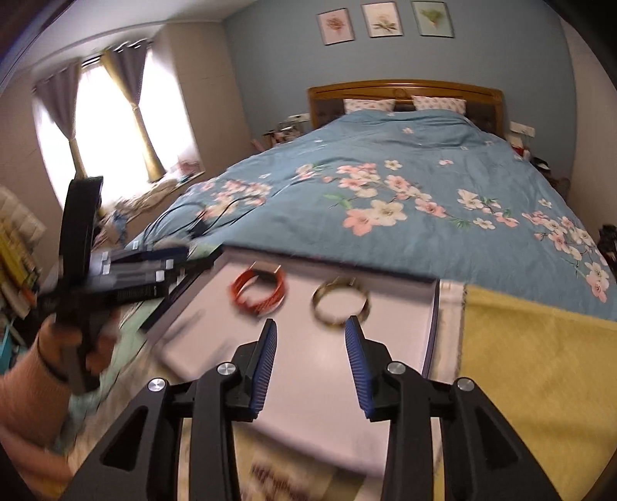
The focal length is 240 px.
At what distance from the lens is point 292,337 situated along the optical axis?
0.754ft

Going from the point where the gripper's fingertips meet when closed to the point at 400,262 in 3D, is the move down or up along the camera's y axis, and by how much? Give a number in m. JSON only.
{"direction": "up", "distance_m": 0.044}

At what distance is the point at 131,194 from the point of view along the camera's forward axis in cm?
175.3

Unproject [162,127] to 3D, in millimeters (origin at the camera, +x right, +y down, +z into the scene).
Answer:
(-1582, -1501, 1859)

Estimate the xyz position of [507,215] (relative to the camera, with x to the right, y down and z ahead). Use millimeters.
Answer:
(550, -144, 476)

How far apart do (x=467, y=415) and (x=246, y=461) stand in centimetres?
17.4

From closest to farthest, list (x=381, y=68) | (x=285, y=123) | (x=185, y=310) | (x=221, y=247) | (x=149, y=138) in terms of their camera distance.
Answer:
(x=185, y=310) → (x=221, y=247) → (x=381, y=68) → (x=149, y=138) → (x=285, y=123)

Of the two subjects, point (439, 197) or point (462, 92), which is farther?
point (462, 92)

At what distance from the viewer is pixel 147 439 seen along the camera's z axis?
0.132 feet

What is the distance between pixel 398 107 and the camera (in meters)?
1.53

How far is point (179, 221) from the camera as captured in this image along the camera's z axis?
0.78 metres

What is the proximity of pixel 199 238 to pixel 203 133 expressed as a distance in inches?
80.60

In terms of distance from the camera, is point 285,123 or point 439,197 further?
point 285,123

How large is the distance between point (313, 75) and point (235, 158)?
1.32 m

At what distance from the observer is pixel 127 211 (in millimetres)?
1634

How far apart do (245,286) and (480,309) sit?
0.28m

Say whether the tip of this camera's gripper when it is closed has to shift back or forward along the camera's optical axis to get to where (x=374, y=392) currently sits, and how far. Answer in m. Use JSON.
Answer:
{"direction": "back", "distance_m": 0.060}

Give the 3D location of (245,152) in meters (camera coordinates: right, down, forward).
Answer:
(-0.793, -1.408, 2.585)

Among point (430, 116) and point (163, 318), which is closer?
point (163, 318)

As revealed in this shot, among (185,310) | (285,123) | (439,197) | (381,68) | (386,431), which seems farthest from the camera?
(285,123)

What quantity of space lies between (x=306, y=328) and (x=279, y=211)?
0.39 meters

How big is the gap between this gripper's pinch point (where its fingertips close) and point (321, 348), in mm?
95

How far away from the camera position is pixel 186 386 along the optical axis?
71 mm

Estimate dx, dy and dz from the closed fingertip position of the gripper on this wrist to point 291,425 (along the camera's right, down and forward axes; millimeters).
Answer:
(-16, 92, 32)

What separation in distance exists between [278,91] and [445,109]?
171.8 cm

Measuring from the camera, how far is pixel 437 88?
129.4 centimetres

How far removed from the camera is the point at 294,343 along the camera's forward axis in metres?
0.22
